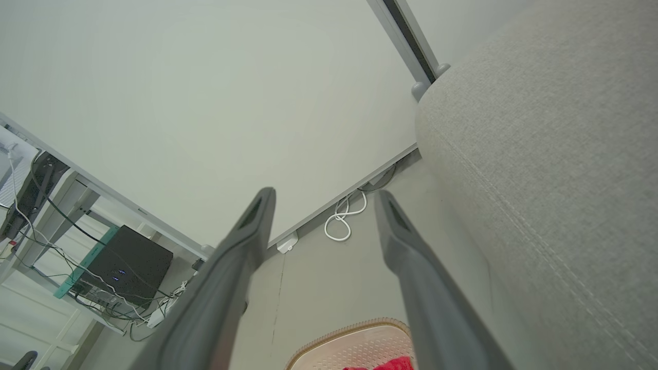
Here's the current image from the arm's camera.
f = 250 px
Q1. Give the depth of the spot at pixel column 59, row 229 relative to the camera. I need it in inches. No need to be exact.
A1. 40 in

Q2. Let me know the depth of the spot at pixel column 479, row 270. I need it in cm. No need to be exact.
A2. 51 cm

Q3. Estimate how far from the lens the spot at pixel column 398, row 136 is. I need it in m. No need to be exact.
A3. 0.77 m

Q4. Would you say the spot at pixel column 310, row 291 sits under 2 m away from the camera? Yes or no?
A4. Yes

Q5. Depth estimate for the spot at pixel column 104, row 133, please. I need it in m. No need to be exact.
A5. 0.70 m

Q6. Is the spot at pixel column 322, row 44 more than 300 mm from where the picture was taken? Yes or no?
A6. Yes

